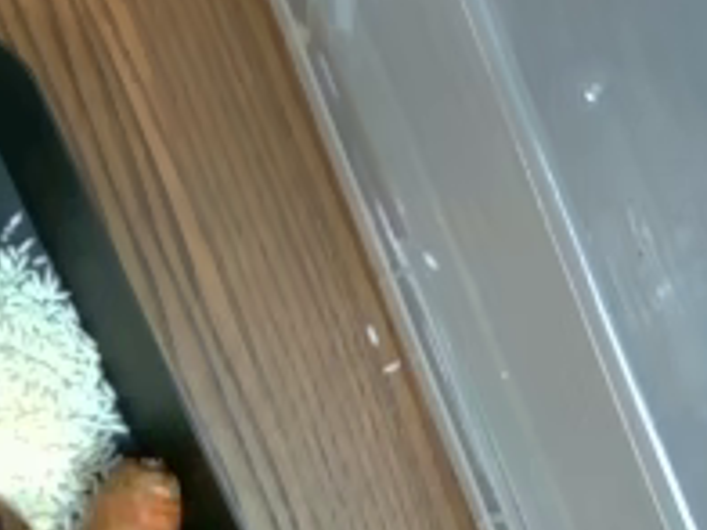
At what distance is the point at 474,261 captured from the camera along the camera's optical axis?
1.177 feet

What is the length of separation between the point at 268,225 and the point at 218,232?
0.054 ft

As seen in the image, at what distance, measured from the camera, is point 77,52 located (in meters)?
0.340

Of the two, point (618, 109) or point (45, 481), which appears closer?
point (45, 481)

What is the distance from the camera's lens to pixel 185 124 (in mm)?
354

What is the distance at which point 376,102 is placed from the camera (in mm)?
369

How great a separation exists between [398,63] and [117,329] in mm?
116

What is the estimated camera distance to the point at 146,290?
1.137 feet

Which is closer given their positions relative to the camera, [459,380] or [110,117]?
[110,117]

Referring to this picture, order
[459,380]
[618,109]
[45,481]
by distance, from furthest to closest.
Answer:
[618,109], [459,380], [45,481]

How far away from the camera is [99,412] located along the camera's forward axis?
0.338 meters

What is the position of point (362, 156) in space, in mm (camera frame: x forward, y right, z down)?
(373, 1, -33)

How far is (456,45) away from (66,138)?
0.391ft

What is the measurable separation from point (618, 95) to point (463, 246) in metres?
0.089

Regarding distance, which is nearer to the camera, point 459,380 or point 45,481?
point 45,481

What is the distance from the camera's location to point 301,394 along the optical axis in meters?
0.367

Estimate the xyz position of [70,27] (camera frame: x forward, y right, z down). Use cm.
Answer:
(34.0, -8.4, -7.1)

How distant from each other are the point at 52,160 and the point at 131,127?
28 millimetres

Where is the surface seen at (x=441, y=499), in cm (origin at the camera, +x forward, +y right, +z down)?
(38.6, 2.6, 7.5)

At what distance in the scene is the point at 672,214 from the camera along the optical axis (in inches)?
16.51

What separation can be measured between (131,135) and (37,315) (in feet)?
0.200

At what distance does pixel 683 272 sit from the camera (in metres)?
0.421

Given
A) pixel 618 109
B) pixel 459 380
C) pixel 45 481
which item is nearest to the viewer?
pixel 45 481
